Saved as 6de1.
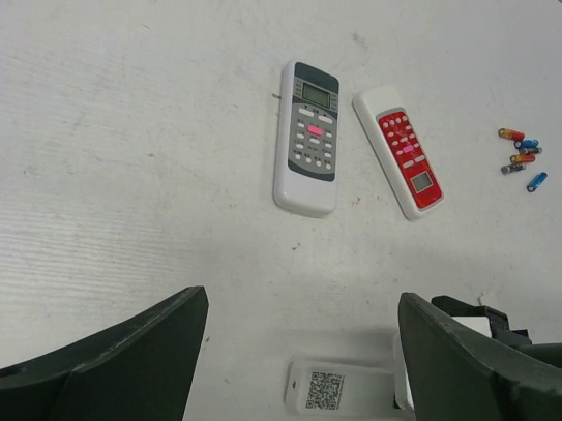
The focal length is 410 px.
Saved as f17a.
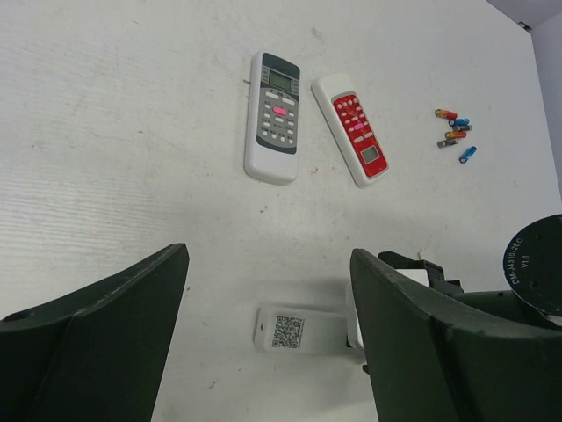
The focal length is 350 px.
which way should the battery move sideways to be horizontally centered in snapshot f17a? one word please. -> left
